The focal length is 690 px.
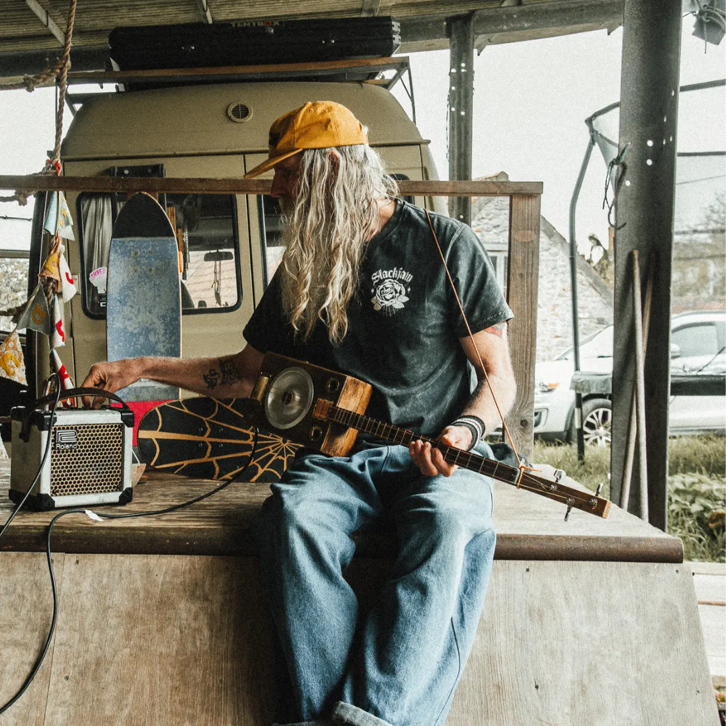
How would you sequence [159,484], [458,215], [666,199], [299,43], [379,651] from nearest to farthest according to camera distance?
[379,651]
[159,484]
[666,199]
[299,43]
[458,215]

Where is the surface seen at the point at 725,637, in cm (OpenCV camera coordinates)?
(149, 113, 283)

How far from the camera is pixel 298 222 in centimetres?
207

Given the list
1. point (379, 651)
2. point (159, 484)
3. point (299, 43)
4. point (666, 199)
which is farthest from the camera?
point (299, 43)

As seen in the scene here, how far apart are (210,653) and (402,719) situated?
0.56 m

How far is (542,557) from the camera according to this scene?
1722mm

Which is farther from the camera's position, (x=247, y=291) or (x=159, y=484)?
(x=247, y=291)

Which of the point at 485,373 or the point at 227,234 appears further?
the point at 227,234

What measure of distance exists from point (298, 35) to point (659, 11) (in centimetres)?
243

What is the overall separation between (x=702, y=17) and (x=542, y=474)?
305 centimetres

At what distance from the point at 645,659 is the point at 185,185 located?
7.29ft

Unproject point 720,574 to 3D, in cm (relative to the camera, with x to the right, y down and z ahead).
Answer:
(181, 107, 348)

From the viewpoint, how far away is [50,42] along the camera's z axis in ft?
20.4

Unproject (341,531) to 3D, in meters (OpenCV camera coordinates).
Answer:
(-0.05, 0.40, 1.63)

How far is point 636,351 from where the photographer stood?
10.4 ft

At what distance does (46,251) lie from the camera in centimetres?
351

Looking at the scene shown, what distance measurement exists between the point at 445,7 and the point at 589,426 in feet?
13.6

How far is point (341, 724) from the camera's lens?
4.42ft

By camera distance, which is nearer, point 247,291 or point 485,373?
point 485,373

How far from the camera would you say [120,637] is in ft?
5.59

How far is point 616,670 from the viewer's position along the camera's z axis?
65.1 inches

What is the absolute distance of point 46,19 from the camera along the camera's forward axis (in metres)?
5.60

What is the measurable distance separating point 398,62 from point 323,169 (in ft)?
9.57
